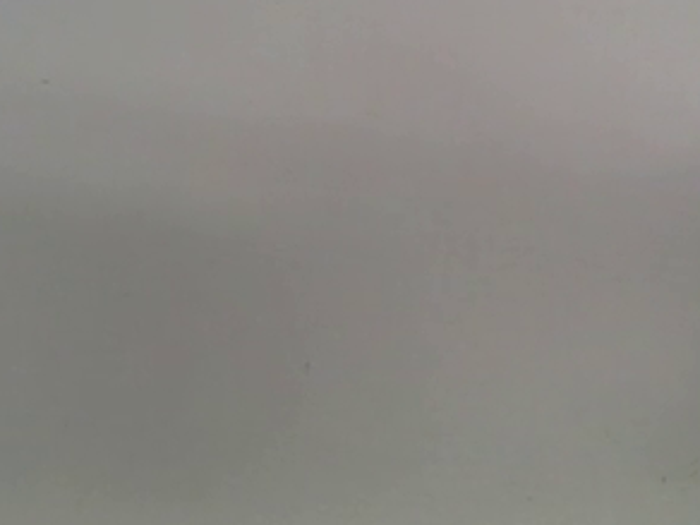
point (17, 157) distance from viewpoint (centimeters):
26.0
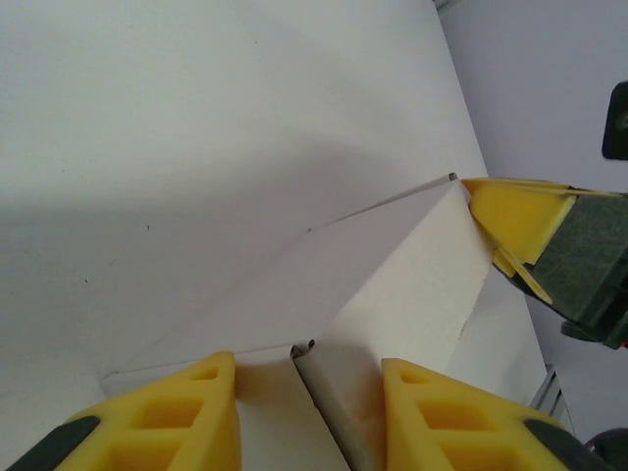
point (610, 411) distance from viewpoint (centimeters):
60.3
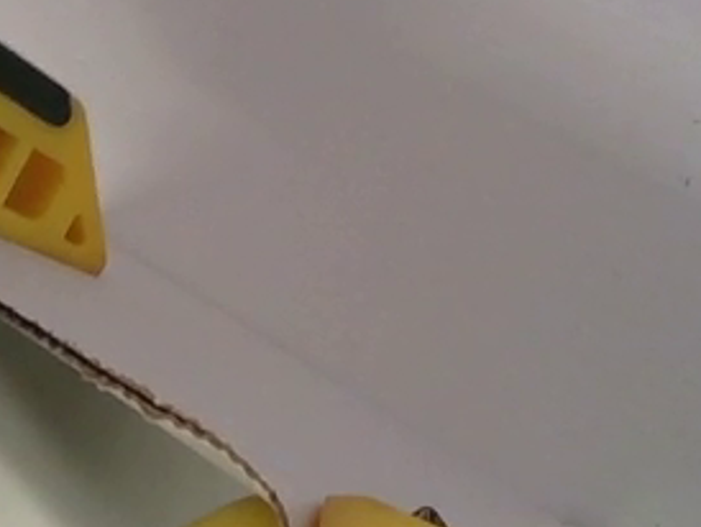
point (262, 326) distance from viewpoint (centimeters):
24.3
